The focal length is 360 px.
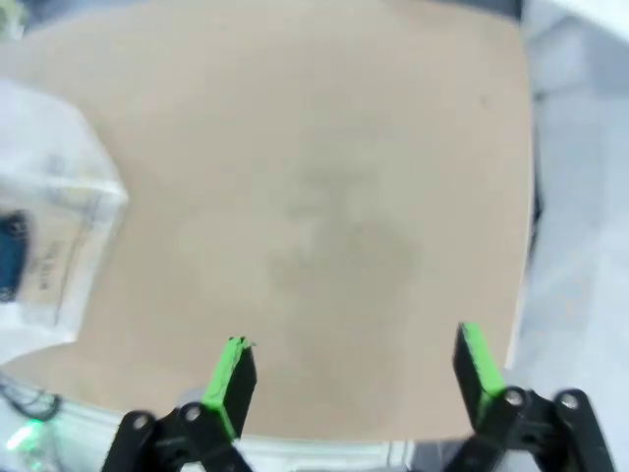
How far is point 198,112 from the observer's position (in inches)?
15.37

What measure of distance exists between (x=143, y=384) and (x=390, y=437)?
34.2 cm

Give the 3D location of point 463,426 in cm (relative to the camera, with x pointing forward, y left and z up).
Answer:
(42.6, -20.9, -25.9)

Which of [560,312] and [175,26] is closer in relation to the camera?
[175,26]

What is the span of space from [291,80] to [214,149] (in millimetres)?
122

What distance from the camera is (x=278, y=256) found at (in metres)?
0.404

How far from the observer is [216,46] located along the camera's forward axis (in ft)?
1.260

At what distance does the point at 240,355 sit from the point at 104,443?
2.429 ft

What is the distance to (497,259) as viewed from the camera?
405 mm

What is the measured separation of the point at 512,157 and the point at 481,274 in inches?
6.08

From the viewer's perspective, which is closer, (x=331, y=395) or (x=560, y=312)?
(x=331, y=395)

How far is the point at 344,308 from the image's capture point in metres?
0.409

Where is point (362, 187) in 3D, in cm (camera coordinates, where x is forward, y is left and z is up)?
(39.8, -5.3, 6.3)

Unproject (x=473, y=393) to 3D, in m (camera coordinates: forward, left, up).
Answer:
(0.098, -0.050, -0.048)

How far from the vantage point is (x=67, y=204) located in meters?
0.398

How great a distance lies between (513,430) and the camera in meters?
0.074

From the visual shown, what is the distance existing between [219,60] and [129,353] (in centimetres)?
39.4

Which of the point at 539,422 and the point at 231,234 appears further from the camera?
the point at 231,234

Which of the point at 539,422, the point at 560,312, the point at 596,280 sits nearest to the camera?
the point at 539,422

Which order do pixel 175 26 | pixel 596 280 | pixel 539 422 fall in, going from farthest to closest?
1. pixel 596 280
2. pixel 175 26
3. pixel 539 422

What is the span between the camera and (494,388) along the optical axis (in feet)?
0.293

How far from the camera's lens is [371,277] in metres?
0.406

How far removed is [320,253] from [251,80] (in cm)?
22.1
